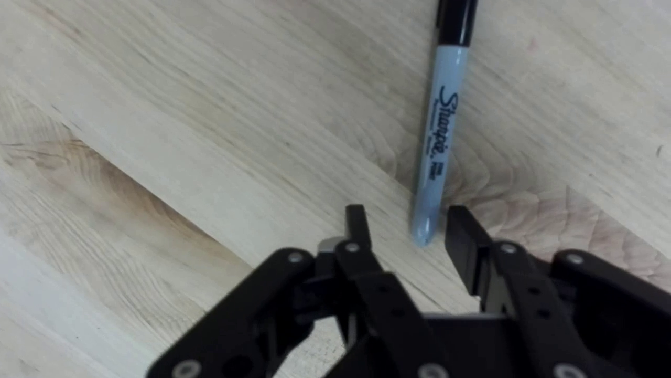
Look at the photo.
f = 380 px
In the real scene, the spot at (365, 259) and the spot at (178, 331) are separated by 16.1 cm, point to point.
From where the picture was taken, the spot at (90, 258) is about 22.7 cm away.
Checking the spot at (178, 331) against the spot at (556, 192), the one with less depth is the spot at (556, 192).
